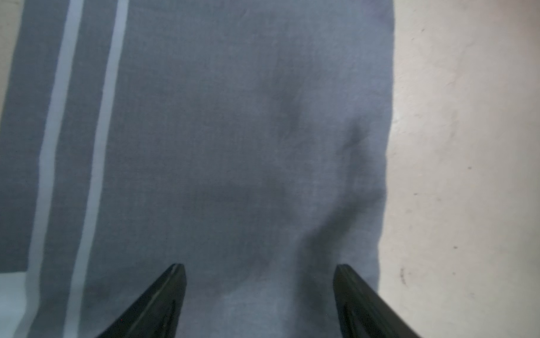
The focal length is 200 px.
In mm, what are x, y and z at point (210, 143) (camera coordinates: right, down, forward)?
(-36, -14, 117)

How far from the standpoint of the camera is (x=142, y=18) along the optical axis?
10.9 cm

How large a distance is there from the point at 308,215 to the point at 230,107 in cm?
7.9

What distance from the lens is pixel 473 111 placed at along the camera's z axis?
0.16 m

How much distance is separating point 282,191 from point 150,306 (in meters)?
0.08

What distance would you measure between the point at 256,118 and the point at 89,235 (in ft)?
0.38

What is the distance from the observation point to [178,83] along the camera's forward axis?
0.11m

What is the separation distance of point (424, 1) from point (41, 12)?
25.1 centimetres

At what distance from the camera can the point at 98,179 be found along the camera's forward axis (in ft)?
0.36

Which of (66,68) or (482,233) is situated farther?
(482,233)

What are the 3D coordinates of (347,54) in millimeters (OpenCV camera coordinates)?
(50, -70, 129)

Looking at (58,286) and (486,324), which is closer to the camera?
(58,286)

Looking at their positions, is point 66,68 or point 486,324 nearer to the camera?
point 66,68

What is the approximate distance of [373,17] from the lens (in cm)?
14.0

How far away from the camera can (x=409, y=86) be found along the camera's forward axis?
152 mm

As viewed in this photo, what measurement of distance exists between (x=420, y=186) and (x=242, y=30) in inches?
6.47

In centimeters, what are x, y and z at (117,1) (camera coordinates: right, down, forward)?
(-8.6, -8.9, 10.6)

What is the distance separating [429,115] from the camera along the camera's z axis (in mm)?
157

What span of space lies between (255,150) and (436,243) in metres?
0.16

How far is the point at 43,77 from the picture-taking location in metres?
0.10

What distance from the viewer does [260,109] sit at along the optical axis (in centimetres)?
11.7
